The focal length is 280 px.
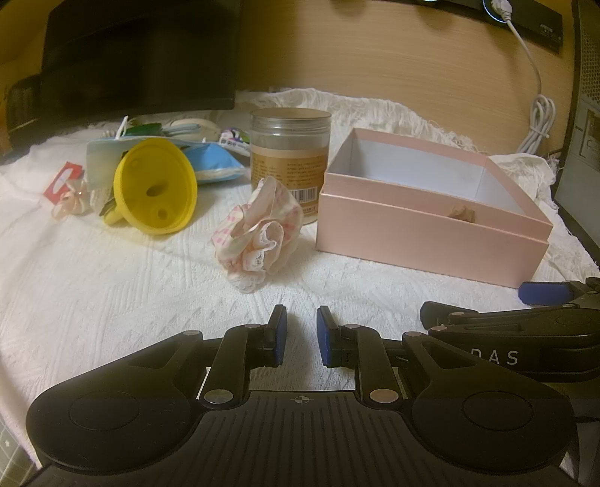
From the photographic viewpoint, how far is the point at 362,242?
0.735 feet

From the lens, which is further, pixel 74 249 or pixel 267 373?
pixel 74 249

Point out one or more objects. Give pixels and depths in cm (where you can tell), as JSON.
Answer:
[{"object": "yellow rubber funnel", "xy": [155, 191], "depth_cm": 27.5}, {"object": "white woven cloth", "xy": [112, 299]}, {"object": "tan label", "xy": [288, 161], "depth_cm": 24.0}]

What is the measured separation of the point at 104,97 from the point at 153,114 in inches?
5.73

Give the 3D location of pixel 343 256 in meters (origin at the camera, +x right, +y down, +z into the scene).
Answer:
(0.034, 0.005, 0.237)

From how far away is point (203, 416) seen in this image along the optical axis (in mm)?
53

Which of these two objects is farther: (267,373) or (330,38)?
(330,38)

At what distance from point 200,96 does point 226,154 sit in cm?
12.2

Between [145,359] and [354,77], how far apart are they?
48.7 cm

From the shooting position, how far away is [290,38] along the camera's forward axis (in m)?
0.394

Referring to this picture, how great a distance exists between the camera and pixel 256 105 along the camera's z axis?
0.414 m

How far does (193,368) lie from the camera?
76mm

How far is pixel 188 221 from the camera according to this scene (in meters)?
0.279

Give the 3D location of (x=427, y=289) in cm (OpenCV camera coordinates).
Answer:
(9.9, 3.1, 20.5)

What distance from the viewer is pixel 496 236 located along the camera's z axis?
181mm

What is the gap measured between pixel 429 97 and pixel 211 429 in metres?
0.486

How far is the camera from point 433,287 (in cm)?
20.6

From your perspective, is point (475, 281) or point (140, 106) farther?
point (140, 106)
